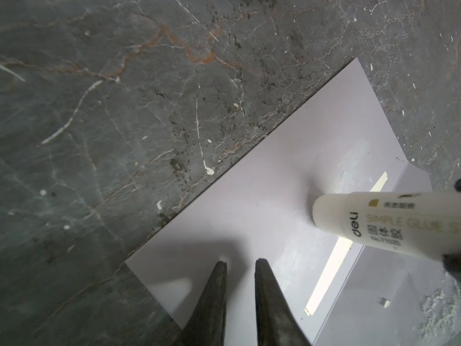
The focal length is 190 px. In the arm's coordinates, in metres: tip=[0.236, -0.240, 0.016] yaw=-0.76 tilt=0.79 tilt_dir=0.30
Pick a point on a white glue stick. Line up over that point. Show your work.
White glue stick: at (430, 225)
Where the gripper would land: (233, 271)
Error right in the picture ~ 0.049 m
Error up in the picture ~ 0.024 m
Picture right, in the arm's axes = (cos(yaw), sin(yaw)) = (cos(-0.76), sin(-0.76)) = (0.725, -0.689)
Picture up, in the arm's axes = (-sin(yaw), cos(yaw)) = (0.689, 0.725)
Move = error right * picture right + error up * picture up = 0.049 * (0.725, -0.689) + 0.024 * (0.689, 0.725) = (0.052, -0.016) m
Goal = tip + move = (0.236, -0.240) + (0.052, -0.016) = (0.288, -0.256) m
Length of the move = sqrt(0.052**2 + (-0.016)**2) = 0.054 m
Lined up already (within 0.02 m)? 0.054 >= 0.02, so no
